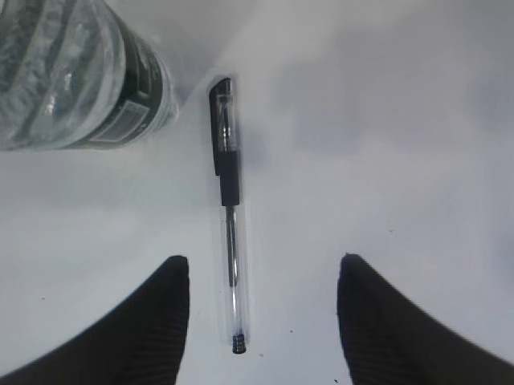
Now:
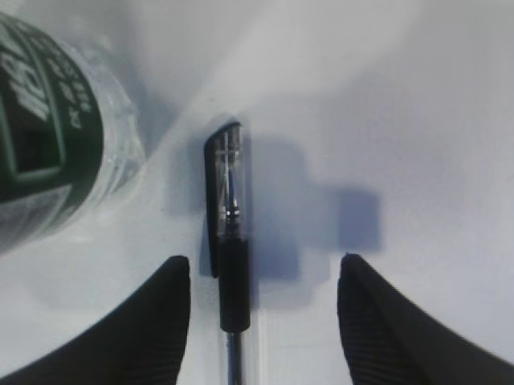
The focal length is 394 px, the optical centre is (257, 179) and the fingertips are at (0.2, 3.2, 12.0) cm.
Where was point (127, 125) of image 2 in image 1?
[169, 90]
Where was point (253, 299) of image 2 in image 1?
[241, 189]
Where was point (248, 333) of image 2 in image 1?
[239, 211]
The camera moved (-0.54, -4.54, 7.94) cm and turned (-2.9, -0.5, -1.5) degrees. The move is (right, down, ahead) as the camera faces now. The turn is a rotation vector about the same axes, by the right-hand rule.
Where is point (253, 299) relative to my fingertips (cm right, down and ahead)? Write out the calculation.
In image 1: (241, 189)
Lens distortion: small
With the camera's turn undone = (241, 189) rotated by (2.9, 0.5, 1.5) degrees = (244, 169)
Shift in y = 169 - 299 = -130 px
Pixels from centre = 169 - 179 = -10 px
Depth = (focal length * move down - pixels from centre * move ahead) / shift = (394 * (-4.54) - (-10) * 7.94) / (-130) = (-1788.76 - (-79.4)) / (-130) = -1709.36 / (-130) = 13.1 cm
Right of the camera = (x - centre x) * depth / focal length = (253 - 257) * 13.1 / 394 = -0.1 cm
Down from the camera = (y - centre y) * depth / focal length = (299 - 179) * 13.1 / 394 = 4.0 cm
From the fingertips = (right, down, depth) - fingertips = (-0.1, 4.0, 13.1) - (0.2, 3.2, 12.0) = (-0.3, 0.8, 1.1) cm
Would the fingertips close on that exact spot? maybe
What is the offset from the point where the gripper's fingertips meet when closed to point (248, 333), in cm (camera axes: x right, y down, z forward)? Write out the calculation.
In image 1: (239, 211)
Lens distortion: small
With the camera's turn undone = (239, 211) rotated by (2.9, 0.5, 1.5) degrees = (242, 191)
Shift in y = 191 - 333 = -142 px
Pixels from centre = 191 - 179 = 12 px
Depth = (focal length * move down - pixels from centre * move ahead) / shift = (394 * (-4.54) - 12 * 7.94) / (-142) = (-1788.76 - 95.28) / (-142) = -1884.04 / (-142) = 13.3 cm
Right of the camera = (x - centre x) * depth / focal length = (248 - 257) * 13.3 / 394 = -0.3 cm
Down from the camera = (y - centre y) * depth / focal length = (333 - 179) * 13.3 / 394 = 5.2 cm
From the fingertips = (right, down, depth) - fingertips = (-0.3, 5.2, 13.3) - (0.2, 3.2, 12.0) = (-0.5, 2.0, 1.3) cm
Would the fingertips close on that exact spot? no
